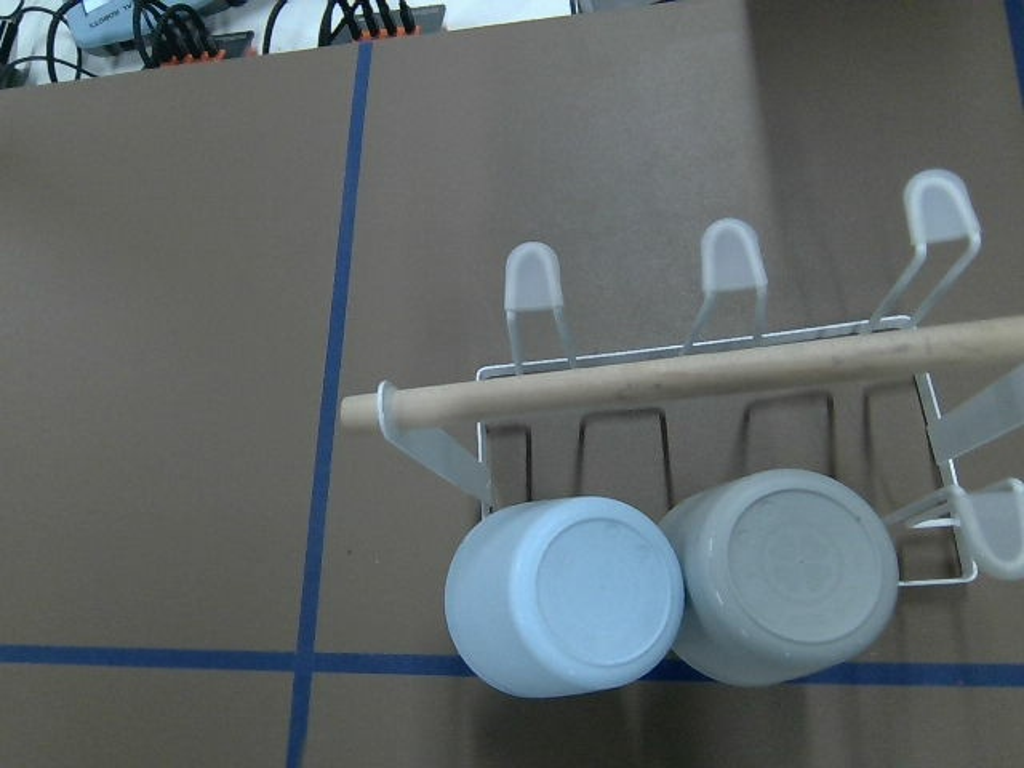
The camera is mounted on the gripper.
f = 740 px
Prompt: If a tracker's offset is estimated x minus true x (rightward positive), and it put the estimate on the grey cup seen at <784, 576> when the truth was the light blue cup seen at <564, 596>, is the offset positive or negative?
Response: Positive

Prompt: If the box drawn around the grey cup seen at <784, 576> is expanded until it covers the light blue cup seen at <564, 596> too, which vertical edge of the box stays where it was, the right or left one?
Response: Right

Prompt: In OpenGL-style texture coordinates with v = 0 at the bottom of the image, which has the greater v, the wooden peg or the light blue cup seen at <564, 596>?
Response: The wooden peg

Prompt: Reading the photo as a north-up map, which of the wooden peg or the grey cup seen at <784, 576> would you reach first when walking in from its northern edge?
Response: The wooden peg

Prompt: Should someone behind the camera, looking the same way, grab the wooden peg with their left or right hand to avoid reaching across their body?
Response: Right

